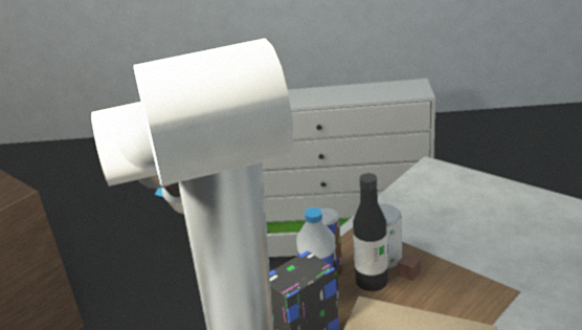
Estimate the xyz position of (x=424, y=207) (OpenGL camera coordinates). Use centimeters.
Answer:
(29.2, -9.5, -138.6)

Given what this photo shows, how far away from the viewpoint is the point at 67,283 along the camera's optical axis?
7.299 ft

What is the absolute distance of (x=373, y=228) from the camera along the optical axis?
1096mm

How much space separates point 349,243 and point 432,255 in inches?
6.58

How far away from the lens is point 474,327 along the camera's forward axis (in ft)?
3.402

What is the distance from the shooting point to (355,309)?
1.091m

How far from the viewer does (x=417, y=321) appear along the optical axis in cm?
105.7

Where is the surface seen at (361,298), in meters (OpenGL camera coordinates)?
(0.125, -0.237, -1.115)

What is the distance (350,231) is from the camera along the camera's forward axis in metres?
1.333

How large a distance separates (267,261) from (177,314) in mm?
1820

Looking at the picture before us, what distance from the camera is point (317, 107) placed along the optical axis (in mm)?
2354

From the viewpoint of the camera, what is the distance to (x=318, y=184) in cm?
251.5

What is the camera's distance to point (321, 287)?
0.984 meters

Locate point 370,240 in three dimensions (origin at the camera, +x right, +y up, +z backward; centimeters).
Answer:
(13.9, -13.4, -110.7)
